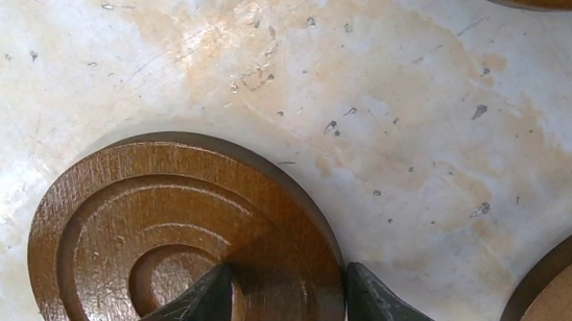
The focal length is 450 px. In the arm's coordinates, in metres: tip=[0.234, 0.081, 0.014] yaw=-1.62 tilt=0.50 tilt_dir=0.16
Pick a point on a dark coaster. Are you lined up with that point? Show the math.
Dark coaster: at (129, 242)
Where the gripper would land: (288, 275)
Offset right in the image ≈ -0.053 m
Offset up in the image ≈ 0.009 m
Image right, in the arm's axes = (cos(yaw), sin(yaw)) = (cos(-1.62), sin(-1.62)) = (-0.049, -0.999)
Image up, in the arm's axes = (-sin(yaw), cos(yaw)) = (0.999, -0.049)
Move = offset right * image right + offset up * image up = -0.053 * (-0.049, -0.999) + 0.009 * (0.999, -0.049) = (0.012, 0.053) m
New position = tip + move = (0.234, 0.081) + (0.012, 0.053) = (0.246, 0.134) m
Distance to move = sqrt(0.012^2 + 0.053^2) = 0.054 m
Lined up (within 0.02 m)? 0.054 >= 0.02, so no
